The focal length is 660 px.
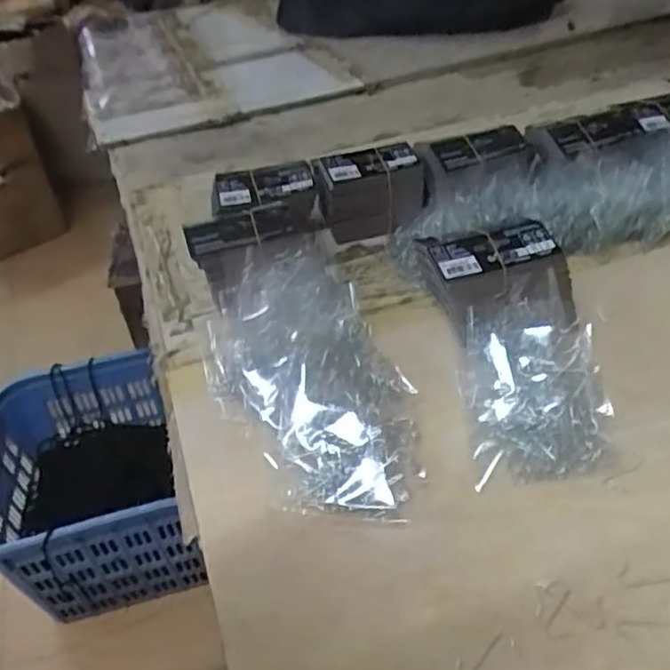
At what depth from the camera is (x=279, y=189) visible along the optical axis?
642 mm

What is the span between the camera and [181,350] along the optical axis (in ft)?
1.878

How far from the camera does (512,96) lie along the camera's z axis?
100.4 cm

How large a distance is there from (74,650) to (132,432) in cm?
39.9

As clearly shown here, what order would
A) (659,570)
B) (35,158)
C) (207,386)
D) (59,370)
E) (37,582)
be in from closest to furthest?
(659,570), (207,386), (37,582), (59,370), (35,158)

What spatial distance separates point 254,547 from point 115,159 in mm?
771

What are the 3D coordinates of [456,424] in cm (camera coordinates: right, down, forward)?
(8.5, 6.3, 46.2)

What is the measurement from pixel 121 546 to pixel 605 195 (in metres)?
0.853

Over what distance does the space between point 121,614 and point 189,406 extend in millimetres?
802

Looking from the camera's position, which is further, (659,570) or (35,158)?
(35,158)

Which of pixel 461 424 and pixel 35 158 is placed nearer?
pixel 461 424

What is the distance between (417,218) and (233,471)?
1.071 feet

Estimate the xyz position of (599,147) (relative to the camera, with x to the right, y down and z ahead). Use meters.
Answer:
(0.263, -0.186, 0.655)

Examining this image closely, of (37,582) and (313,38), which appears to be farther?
(313,38)

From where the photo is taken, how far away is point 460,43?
1.206 m

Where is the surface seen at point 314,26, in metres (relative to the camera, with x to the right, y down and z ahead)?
(-0.043, -0.641, 1.369)

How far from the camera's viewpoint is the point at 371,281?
2.060 ft

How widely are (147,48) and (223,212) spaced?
91.3cm

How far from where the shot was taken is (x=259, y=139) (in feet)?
3.166

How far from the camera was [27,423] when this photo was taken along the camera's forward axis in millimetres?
1275

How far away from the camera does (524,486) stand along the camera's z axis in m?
0.417

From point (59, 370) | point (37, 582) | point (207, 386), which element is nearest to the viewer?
point (207, 386)

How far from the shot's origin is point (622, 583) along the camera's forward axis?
1.181 feet
